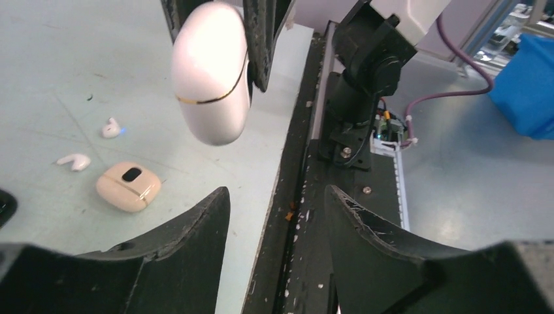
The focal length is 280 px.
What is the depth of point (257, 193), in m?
0.312
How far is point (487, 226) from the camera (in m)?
0.345
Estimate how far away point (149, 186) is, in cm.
26.9
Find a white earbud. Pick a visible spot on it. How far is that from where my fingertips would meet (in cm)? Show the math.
Where the fingertips would meet: at (274, 191), depth ≈ 14.9 cm
White earbud: at (81, 160), depth ≈ 28.1 cm
Ahead = object depth − fingertip depth = 28.1 − 14.9 = 13.2 cm
Right of the fingertips ≈ -19.6 cm
Down from the fingertips ≈ -1.5 cm
Total distance = √(ahead² + right² + down²) = √(13.2² + (-19.6)² + (-1.5)²) = 23.7 cm
